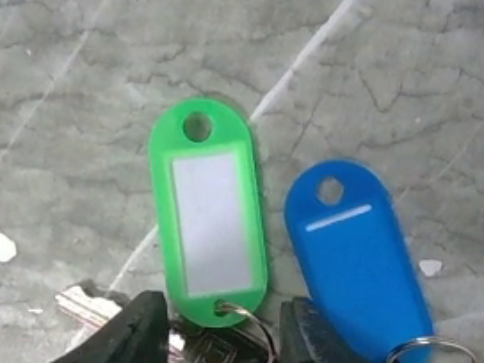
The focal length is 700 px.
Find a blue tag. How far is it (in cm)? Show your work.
Pixel: (356, 267)
Endpoints: (322, 164), (387, 355)
Size in pixels = sqrt((387 - 322)**2 + (355 - 164)**2) = 202 px
Actual size ~ 4.2 cm
Distance = focal length * actual size / size in pixels = 700 * 4.2 / 202 = 14.6 cm
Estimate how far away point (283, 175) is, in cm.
15.0
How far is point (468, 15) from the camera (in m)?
0.139
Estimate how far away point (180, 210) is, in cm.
15.1
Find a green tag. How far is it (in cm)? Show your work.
Pixel: (203, 166)
Endpoints: (194, 98), (222, 326)
Size in pixels = sqrt((222 - 194)**2 + (326 - 98)**2) = 230 px
Actual size ~ 4.9 cm
Distance = focal length * actual size / size in pixels = 700 * 4.9 / 230 = 14.9 cm
